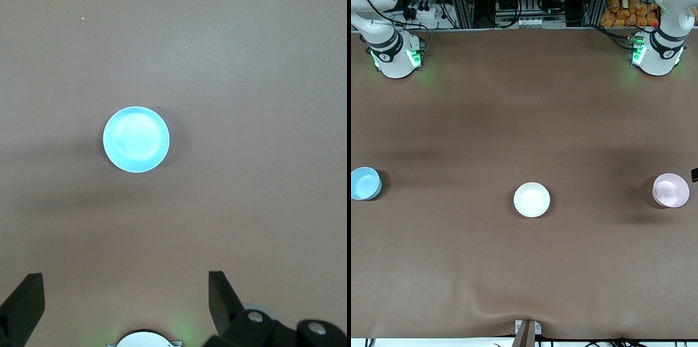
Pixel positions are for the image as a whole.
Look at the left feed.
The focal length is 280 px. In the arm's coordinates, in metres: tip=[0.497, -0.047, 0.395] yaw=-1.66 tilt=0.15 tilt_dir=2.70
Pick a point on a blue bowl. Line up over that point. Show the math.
Blue bowl: pixel (136, 140)
Spot straight below the gripper: (148, 151)
Error right in the picture ~ -0.021 m
Error up in the picture ~ 0.022 m
Picture right, in the arm's axes = (cos(yaw), sin(yaw)) = (cos(-1.66), sin(-1.66)) = (-0.089, -0.996)
Picture up, in the arm's axes = (-sin(yaw), cos(yaw)) = (0.996, -0.089)
Move = error right * picture right + error up * picture up = -0.021 * (-0.089, -0.996) + 0.022 * (0.996, -0.089) = (0.024, 0.019) m
New position = tip + move = (0.497, -0.047) + (0.024, 0.019) = (0.521, -0.028) m
Length of the move = sqrt(0.024**2 + 0.019**2) = 0.031 m
Lined up to begin with (within 0.02 m)? 0.031 >= 0.02, so no
